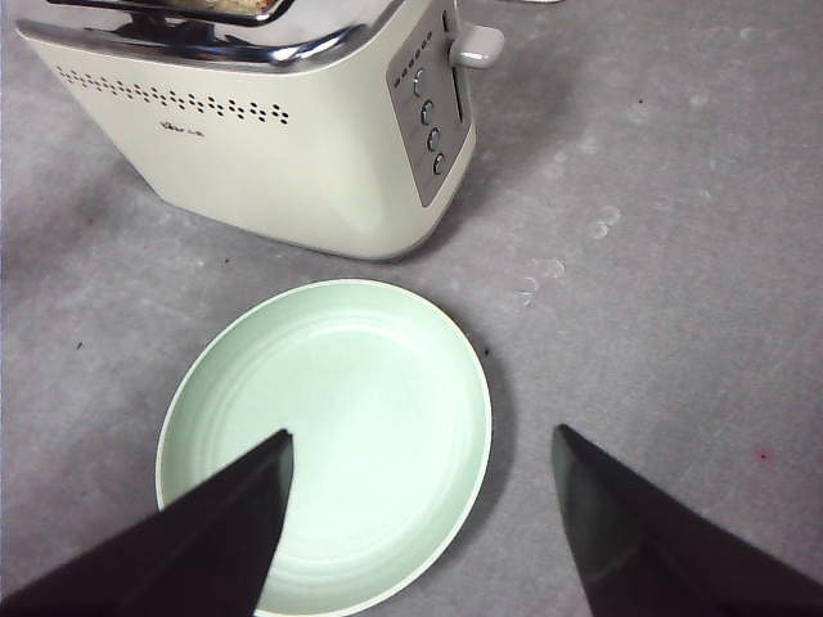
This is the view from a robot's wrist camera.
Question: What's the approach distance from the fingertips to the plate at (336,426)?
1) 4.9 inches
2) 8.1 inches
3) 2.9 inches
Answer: 2)

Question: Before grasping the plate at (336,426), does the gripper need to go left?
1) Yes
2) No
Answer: 1)

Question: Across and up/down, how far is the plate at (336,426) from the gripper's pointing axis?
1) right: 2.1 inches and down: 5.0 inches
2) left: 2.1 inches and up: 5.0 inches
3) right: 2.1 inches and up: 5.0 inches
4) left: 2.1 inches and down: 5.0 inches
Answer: 4)

